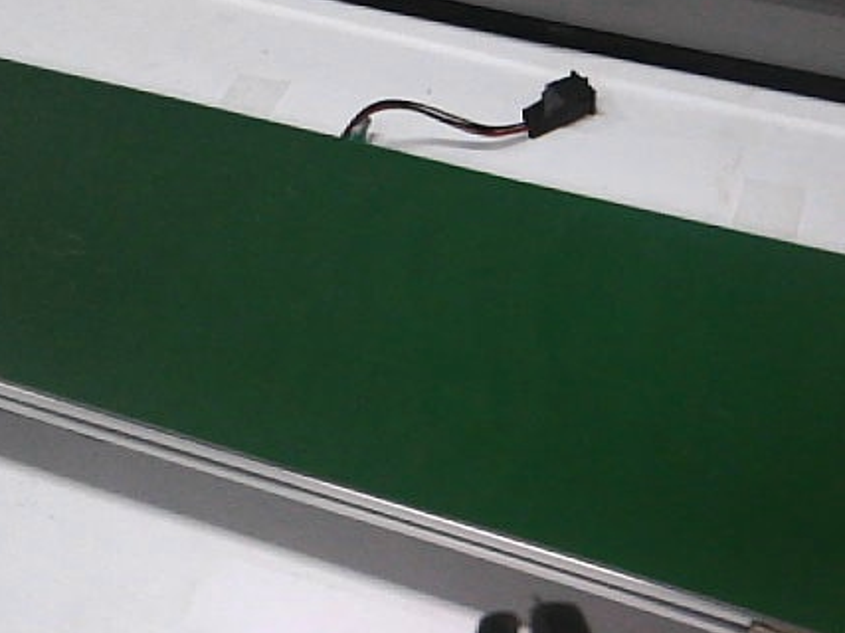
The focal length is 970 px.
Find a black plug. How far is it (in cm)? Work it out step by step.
Location: (564, 101)
Endpoints: (524, 119), (590, 89)
Size in pixels = √((590 − 524)² + (119 − 89)²) = 72 px
True size ≈ 3.8 cm
Depth = focal length × true size ÷ size in pixels = 970 × 3.8 ÷ 72 = 51.2 cm
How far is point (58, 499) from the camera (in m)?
0.396
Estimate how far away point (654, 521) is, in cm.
30.6
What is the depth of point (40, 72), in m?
0.431
